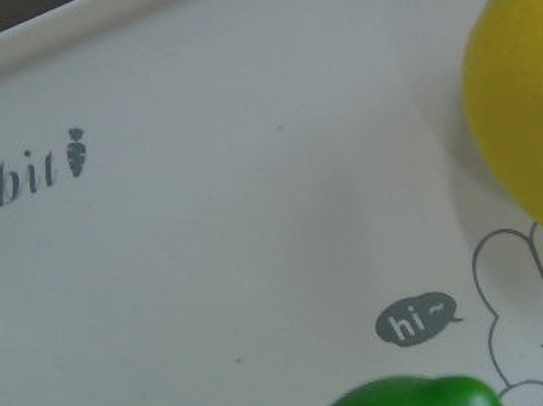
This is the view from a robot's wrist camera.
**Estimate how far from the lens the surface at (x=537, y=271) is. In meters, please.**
0.235

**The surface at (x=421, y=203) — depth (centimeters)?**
24.1

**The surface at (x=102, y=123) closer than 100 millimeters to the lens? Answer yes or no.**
no

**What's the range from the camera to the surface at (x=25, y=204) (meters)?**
0.267

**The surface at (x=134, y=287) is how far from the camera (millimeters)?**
262

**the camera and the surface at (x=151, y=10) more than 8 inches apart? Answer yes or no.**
yes

